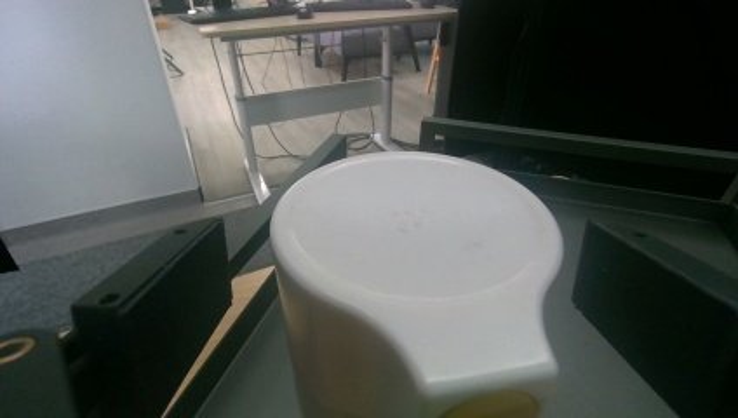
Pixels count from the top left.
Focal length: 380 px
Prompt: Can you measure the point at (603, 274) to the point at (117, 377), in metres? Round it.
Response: About 0.10 metres

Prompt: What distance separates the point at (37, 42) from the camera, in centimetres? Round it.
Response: About 126 centimetres

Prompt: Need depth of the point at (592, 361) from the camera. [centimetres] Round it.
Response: About 18 centimetres

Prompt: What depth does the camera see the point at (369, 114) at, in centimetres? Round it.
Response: About 254 centimetres

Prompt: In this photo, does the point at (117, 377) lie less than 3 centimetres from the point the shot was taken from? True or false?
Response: False

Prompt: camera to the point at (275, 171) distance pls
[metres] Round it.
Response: About 1.97 metres

